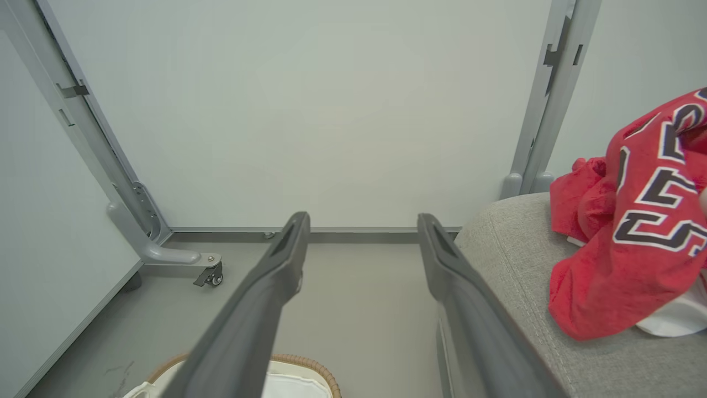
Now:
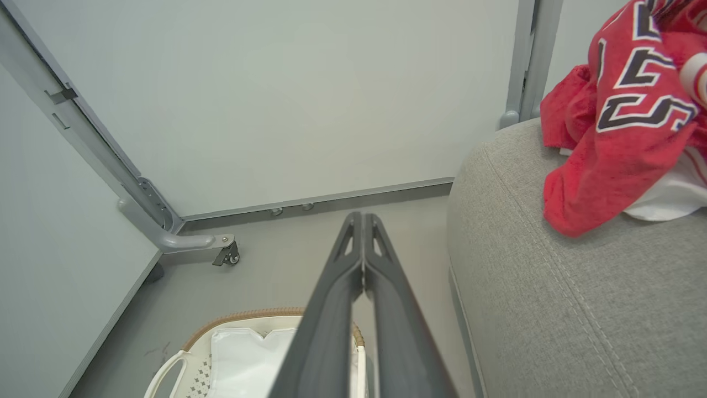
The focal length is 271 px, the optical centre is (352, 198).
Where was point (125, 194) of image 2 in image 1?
[117, 198]
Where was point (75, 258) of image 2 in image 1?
[52, 260]
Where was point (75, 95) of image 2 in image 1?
[86, 92]
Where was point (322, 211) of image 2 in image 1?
[315, 241]
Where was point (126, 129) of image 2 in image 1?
[131, 133]
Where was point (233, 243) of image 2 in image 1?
[218, 264]
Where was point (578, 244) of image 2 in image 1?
[581, 347]
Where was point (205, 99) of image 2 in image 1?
[217, 117]
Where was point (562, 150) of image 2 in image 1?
[570, 238]
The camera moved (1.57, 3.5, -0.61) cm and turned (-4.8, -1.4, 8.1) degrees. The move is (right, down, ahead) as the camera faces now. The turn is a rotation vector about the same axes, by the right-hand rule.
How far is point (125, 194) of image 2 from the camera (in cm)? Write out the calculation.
In image 1: (117, 198)
Lens distortion: too large to triangulate
Depth ≈ 65.1 cm
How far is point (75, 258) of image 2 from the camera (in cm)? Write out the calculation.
In image 1: (52, 260)
Lens distortion: too large to triangulate
Depth ≈ 52.6 cm
